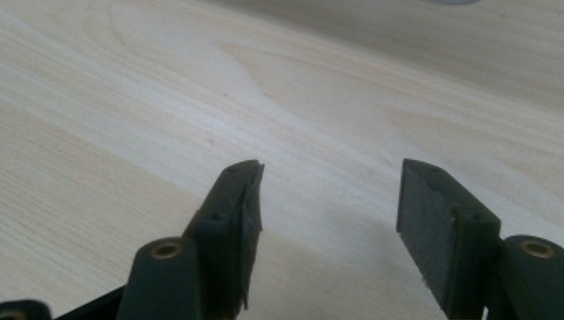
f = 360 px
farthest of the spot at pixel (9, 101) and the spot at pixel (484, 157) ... The spot at pixel (9, 101).
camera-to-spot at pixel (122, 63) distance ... 17.9 cm.
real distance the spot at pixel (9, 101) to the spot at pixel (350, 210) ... 17.3 cm.
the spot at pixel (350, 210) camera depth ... 13.9 cm.
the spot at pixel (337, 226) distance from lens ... 13.8 cm.
